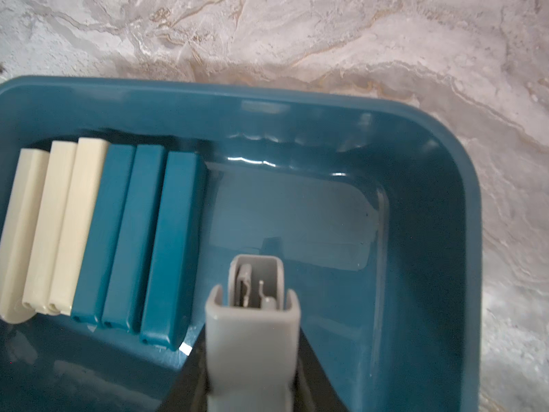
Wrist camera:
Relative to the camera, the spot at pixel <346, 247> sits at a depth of 7.4 in.
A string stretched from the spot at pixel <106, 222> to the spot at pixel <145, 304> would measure 2.7 in.
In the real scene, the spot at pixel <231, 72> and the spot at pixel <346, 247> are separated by 7.2 in, point to point.
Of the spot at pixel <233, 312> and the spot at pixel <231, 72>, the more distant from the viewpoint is the spot at pixel <231, 72>.
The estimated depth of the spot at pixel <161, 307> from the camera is 6.3 in.
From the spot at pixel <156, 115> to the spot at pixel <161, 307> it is 5.2 in.
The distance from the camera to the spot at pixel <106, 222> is 6.7 in.
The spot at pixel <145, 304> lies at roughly 6.3 in from the camera.
